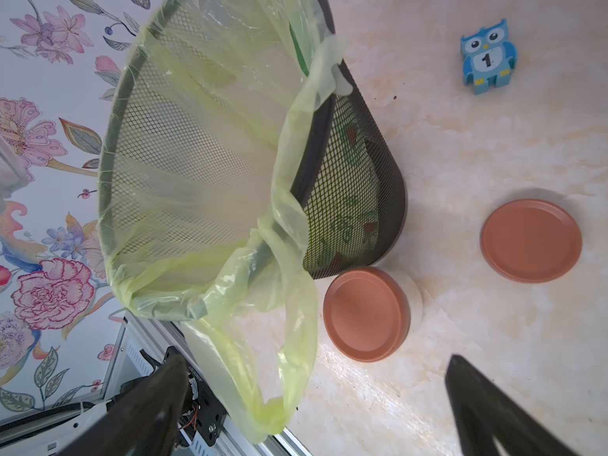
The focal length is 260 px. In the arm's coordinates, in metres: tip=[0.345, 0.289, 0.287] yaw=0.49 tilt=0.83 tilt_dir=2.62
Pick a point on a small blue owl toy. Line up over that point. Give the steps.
Small blue owl toy: pixel (489, 54)
Spot straight below the gripper: (413, 322)
Offset right in the picture: about 0.094 m
Offset up in the picture: about 0.280 m
Picture right, in the arm's axes = (cos(yaw), sin(yaw)) = (cos(0.49), sin(0.49)) = (0.882, 0.471)
Picture up, in the arm's axes = (-sin(yaw), cos(yaw)) = (-0.471, 0.882)
Move = offset right * picture right + offset up * picture up = 0.094 * (0.882, 0.471) + 0.280 * (-0.471, 0.882) = (-0.049, 0.291) m
Goal = tip + move = (0.345, 0.289) + (-0.049, 0.291) = (0.296, 0.580) m
Distance to move = sqrt((-0.049)^2 + 0.291^2) = 0.295 m
Already lined up (within 0.02 m)? 0.295 >= 0.02, so no
